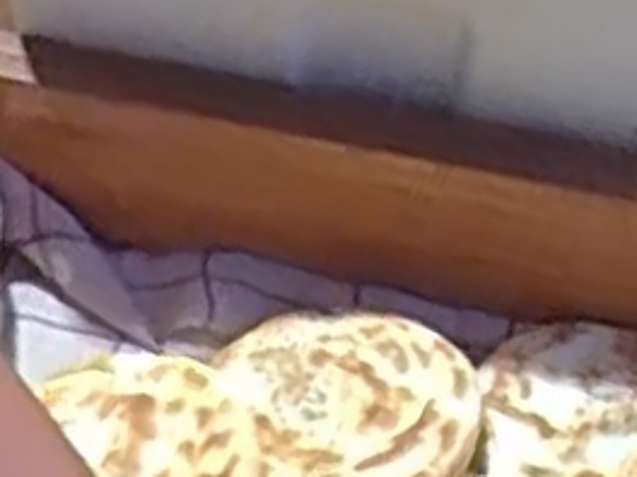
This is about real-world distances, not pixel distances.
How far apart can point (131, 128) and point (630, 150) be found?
8.59 inches

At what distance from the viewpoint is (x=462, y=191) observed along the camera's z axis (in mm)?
650

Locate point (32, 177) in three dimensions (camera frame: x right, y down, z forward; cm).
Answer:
(-13.0, -2.8, 69.5)

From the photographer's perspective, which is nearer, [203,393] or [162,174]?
[203,393]

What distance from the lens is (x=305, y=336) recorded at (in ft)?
2.155

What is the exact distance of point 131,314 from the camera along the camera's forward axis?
0.683 meters

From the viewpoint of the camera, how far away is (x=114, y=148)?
67.6cm

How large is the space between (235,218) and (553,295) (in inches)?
5.78

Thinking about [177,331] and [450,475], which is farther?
[177,331]

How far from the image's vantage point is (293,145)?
0.653 m

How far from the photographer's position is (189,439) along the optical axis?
590 millimetres

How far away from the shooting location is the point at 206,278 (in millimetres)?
689

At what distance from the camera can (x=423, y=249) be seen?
0.676m

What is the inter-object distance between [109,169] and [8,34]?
7.4 centimetres

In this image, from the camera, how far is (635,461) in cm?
63.6

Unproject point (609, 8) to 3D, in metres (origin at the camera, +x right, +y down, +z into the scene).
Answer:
(0.120, -0.095, 0.630)

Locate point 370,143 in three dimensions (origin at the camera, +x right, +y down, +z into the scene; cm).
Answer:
(2.2, -4.0, 64.4)

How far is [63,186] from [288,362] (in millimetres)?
137

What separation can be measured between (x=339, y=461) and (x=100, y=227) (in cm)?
17.8

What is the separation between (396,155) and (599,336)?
125mm

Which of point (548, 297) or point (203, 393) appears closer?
point (203, 393)
